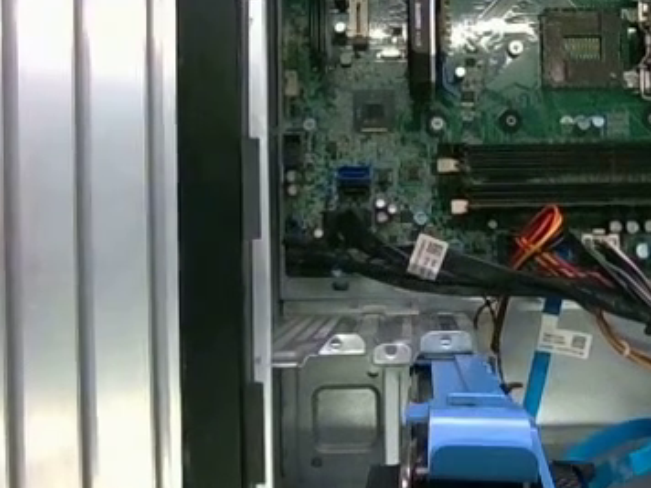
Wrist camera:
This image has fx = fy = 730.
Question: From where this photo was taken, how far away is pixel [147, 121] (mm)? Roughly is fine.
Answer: 415

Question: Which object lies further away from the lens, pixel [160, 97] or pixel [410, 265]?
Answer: pixel [160, 97]

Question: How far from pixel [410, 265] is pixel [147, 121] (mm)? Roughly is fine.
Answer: 188

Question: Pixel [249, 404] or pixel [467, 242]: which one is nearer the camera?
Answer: pixel [249, 404]

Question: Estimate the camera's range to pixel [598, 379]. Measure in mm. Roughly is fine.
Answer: 383

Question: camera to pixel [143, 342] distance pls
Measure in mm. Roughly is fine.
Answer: 417

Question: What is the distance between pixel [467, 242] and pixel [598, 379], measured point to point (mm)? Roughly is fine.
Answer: 107

